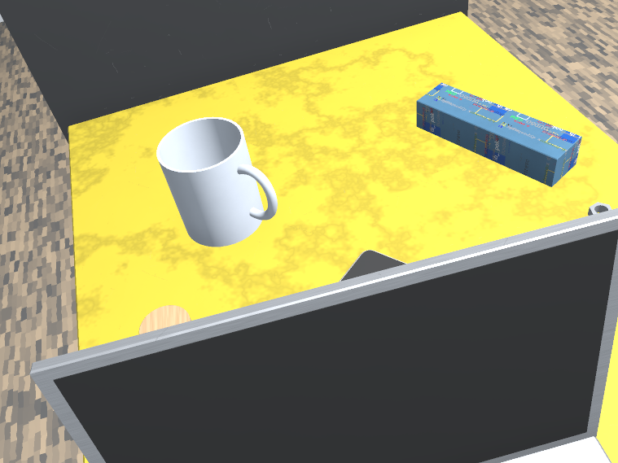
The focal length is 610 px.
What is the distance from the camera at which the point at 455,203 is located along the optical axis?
65.5cm

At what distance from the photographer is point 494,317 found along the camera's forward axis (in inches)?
14.01

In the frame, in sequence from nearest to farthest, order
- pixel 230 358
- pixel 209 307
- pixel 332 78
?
pixel 230 358
pixel 209 307
pixel 332 78

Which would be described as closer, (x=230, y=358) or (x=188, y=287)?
(x=230, y=358)

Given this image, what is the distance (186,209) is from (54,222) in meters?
1.258

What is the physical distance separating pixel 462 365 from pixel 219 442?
0.156 meters

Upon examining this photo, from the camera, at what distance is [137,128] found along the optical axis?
0.842m

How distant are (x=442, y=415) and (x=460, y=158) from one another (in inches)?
14.88

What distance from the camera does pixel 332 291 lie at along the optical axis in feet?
1.056

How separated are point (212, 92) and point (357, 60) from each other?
0.216 meters

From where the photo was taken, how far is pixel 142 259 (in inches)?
25.99

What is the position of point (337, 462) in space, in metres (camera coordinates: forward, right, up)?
(0.406, 0.019, -0.154)

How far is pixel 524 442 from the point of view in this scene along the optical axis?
435 mm

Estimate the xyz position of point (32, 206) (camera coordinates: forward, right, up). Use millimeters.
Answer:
(1799, -818, 75)

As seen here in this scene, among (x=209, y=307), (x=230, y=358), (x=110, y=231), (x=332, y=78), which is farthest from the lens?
(x=332, y=78)

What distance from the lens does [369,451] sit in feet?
1.330

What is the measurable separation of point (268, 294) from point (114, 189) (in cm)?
27.6

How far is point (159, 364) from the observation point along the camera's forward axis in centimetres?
32.5

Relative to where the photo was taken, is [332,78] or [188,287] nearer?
[188,287]

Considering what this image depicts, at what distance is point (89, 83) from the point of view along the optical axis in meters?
0.838

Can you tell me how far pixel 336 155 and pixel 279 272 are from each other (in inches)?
7.49

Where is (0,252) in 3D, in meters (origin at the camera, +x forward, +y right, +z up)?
(1.675, -0.852, -0.058)
